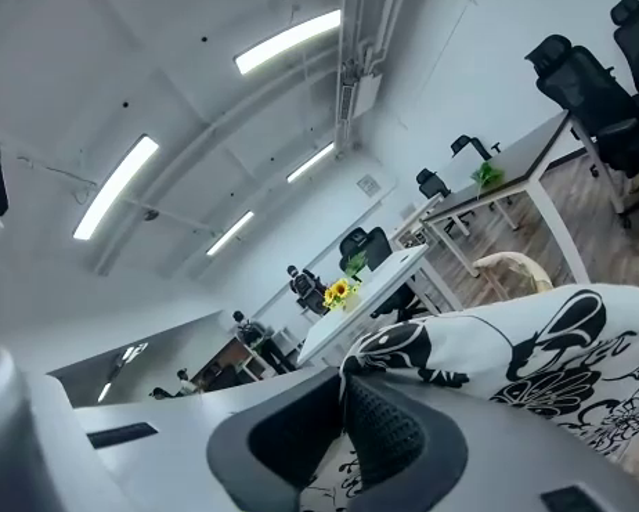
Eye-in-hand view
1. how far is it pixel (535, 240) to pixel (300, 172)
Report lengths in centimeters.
397.9 cm.
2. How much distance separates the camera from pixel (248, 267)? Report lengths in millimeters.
5308 mm.
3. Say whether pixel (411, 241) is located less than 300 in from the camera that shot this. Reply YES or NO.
YES.
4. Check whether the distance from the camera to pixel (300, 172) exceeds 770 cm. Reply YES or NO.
NO.
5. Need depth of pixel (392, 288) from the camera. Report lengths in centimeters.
102.3 cm.
